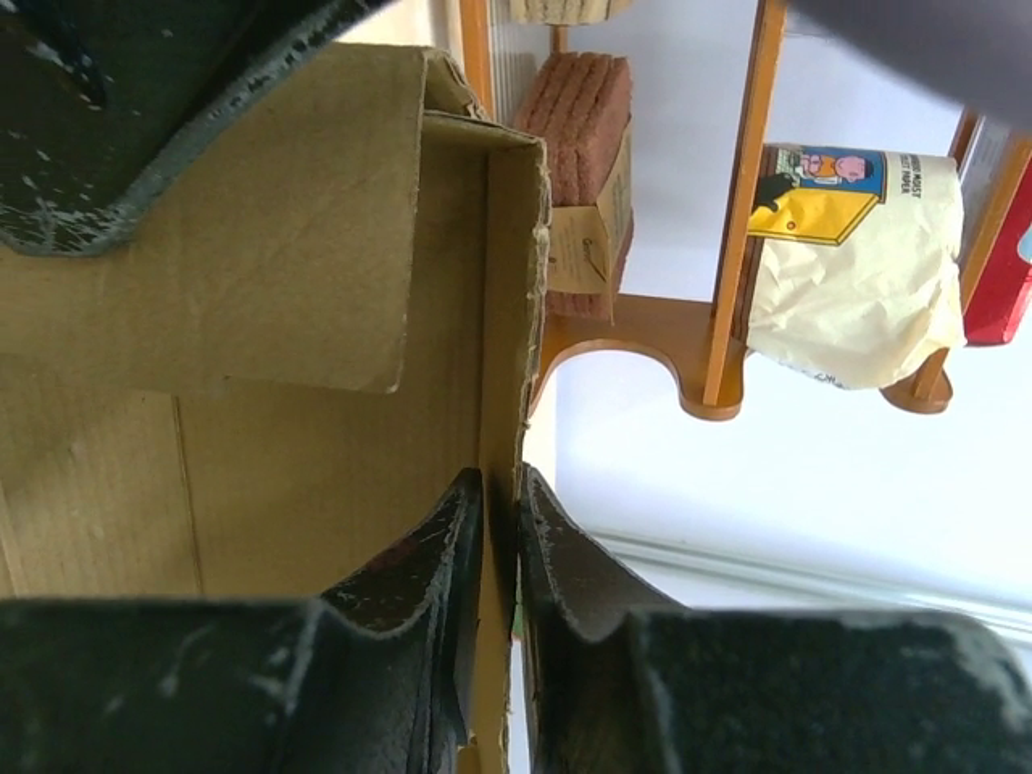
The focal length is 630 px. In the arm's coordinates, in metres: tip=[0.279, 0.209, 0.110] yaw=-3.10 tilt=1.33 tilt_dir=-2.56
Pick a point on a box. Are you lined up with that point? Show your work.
Box: at (149, 410)
Spot straight below the gripper: (274, 446)
Offset right in the picture ≈ -0.008 m
Offset up in the picture ≈ 0.009 m
Picture right, in the arm's axes = (cos(yaw), sin(yaw)) = (cos(-3.10), sin(-3.10)) = (-0.999, -0.042)
Picture up, in the arm's axes = (-sin(yaw), cos(yaw)) = (0.042, -0.999)
Move = offset right * picture right + offset up * picture up = -0.008 * (-0.999, -0.042) + 0.009 * (0.042, -0.999) = (0.008, -0.009) m
New position = tip + move = (0.279, 0.209) + (0.008, -0.009) = (0.287, 0.200) m
Length of the move = sqrt(0.008^2 + (-0.009)^2) = 0.012 m
Lined up (within 0.02 m)? 0.012 < 0.02, so yes
